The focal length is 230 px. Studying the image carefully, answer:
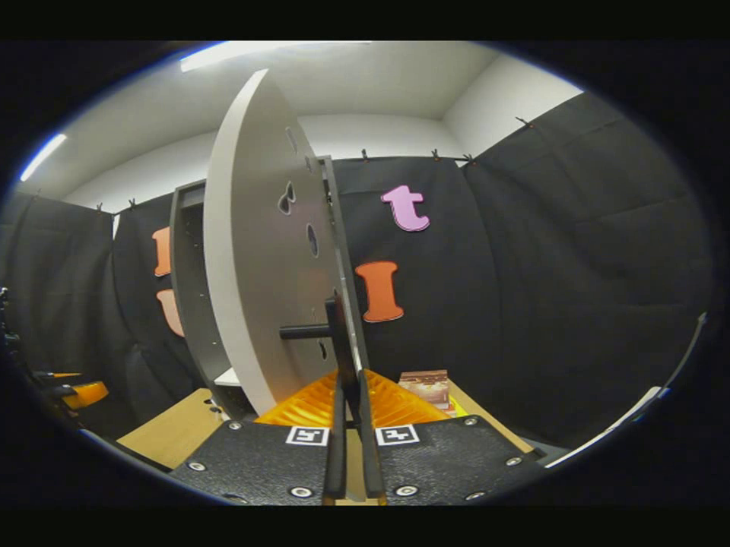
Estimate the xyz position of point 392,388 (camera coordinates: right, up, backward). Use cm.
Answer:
(1.6, -7.0, -10.9)

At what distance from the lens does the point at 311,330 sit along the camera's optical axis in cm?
12.2

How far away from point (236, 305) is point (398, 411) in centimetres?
9.0

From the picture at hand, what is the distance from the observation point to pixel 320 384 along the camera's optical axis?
11.2 centimetres

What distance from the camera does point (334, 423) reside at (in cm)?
7.3

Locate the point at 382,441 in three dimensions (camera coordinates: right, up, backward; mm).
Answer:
(8, -63, -56)

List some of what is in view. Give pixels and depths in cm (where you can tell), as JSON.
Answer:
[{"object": "door", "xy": [255, 251]}, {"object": "dark handle", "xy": [340, 342], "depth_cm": 12.0}, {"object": "counter", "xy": [179, 433]}]

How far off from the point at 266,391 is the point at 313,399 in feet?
0.078

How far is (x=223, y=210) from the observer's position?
0.087 meters

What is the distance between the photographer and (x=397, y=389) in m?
0.109

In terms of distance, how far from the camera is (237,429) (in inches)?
2.10

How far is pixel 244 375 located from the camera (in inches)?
3.45

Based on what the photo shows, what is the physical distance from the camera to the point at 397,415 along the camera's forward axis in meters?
0.080
